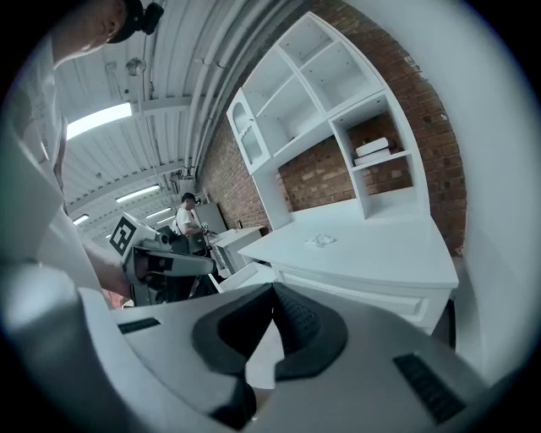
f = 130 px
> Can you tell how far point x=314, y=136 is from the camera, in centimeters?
62.8 centimeters
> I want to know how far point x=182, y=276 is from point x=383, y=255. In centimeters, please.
47.9 centimeters
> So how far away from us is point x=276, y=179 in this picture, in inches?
49.1 inches
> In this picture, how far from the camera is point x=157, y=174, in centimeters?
252.5 centimeters
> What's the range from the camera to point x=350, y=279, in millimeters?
284 millimeters
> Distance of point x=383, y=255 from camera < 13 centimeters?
No
